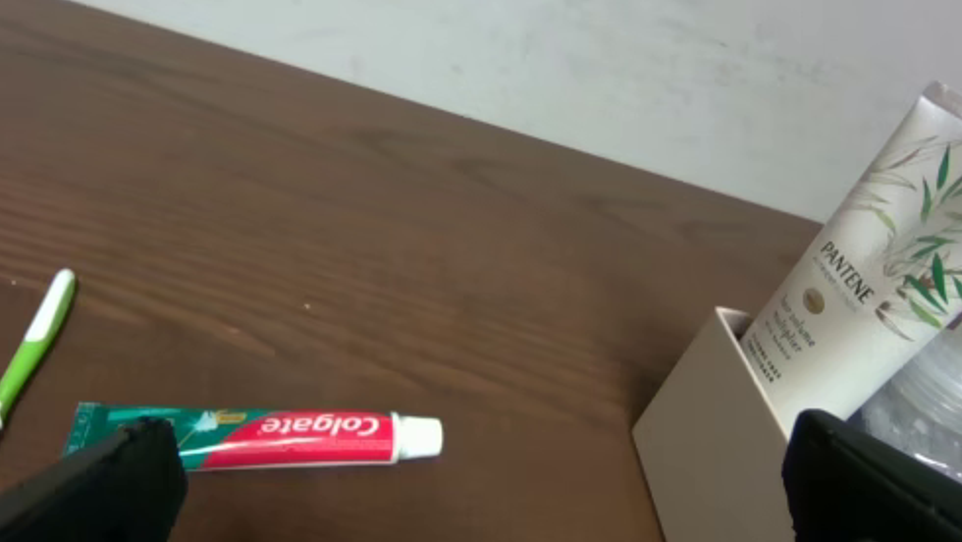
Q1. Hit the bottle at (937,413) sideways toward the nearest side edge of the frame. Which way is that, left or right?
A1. right

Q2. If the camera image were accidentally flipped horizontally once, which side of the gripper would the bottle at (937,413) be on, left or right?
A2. left

